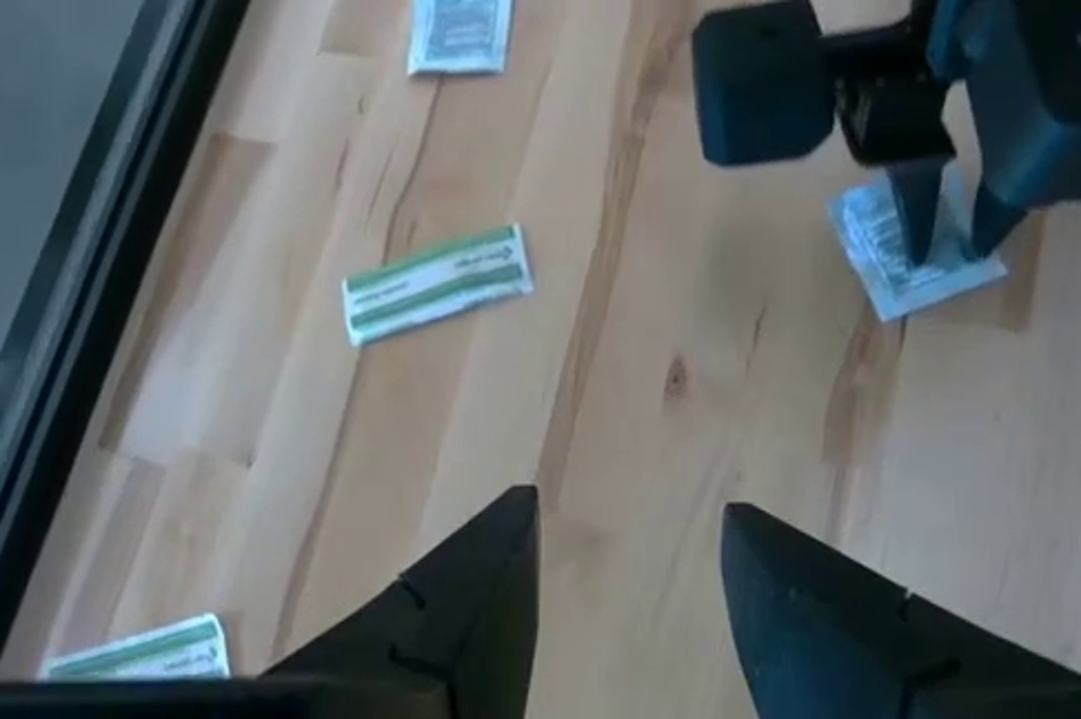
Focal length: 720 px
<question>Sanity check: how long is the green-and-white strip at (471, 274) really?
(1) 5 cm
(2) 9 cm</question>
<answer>(2)</answer>
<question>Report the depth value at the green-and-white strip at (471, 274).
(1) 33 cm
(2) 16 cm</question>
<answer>(1)</answer>
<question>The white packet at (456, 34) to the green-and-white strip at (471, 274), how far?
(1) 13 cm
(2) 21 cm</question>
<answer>(1)</answer>
